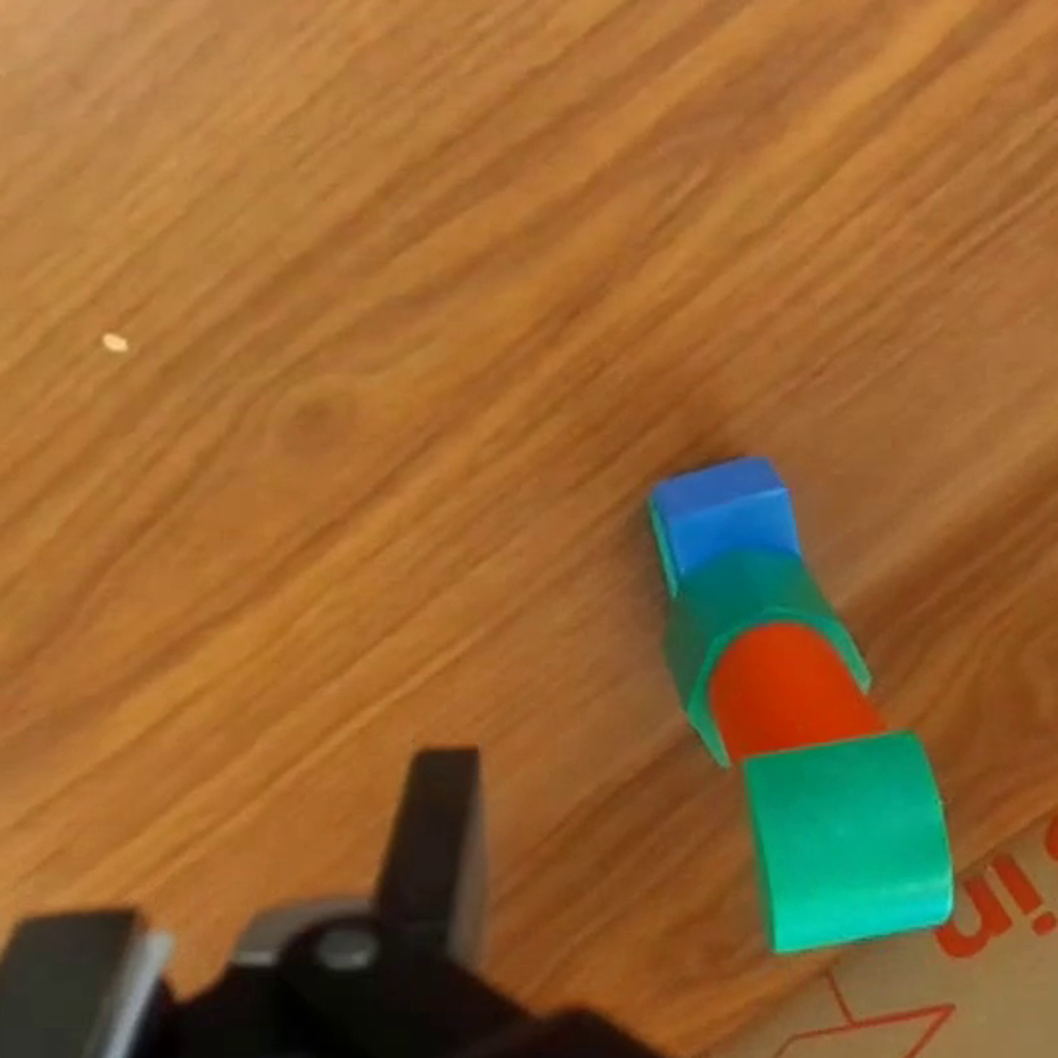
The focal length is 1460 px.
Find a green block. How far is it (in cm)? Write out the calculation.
Location: (844, 802)
Opposite edges: (834, 743), (867, 937)
Apparent span = sqrt((867 - 834)**2 + (937 - 743)**2) = 197 px
Actual span ~ 3.3 cm
Depth = focal length * actual span / apparent span = 1460 * 3.3 / 197 = 24.5 cm
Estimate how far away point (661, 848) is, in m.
0.418
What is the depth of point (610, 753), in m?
0.404
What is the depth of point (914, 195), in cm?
35.2
